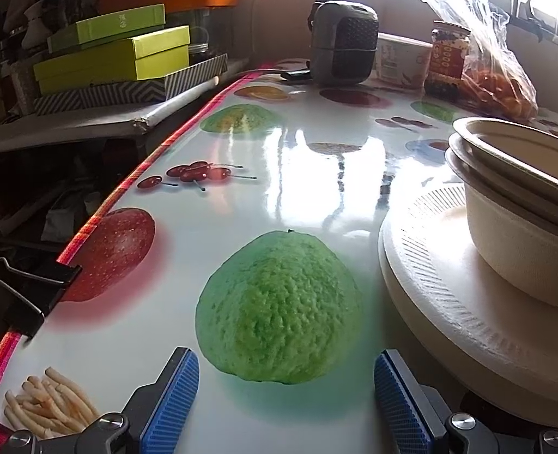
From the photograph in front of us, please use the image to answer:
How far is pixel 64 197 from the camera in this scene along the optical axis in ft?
2.11

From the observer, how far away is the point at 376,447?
0.09m

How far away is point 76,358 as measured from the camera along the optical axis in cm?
11.9

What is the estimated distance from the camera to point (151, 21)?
0.42 meters

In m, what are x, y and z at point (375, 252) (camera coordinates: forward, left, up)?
(0.173, -0.051, -0.013)

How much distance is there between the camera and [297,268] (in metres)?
0.16

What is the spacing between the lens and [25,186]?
698 millimetres

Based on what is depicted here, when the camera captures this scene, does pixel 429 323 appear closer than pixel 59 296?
Yes

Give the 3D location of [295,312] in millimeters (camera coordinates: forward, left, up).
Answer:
(142, -7, -37)

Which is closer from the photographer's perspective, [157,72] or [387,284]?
[387,284]

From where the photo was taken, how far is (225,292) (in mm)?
151

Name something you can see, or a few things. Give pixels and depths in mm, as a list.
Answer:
- binder clip (25, 291): 146 mm
- small heater (344, 42): 416 mm
- table (330, 165): 252 mm

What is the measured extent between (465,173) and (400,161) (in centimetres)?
15.3

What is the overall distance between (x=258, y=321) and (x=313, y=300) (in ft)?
0.09

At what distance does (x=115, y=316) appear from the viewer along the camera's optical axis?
0.14 metres

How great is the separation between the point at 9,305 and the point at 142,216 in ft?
0.33

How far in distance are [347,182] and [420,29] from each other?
66.0cm
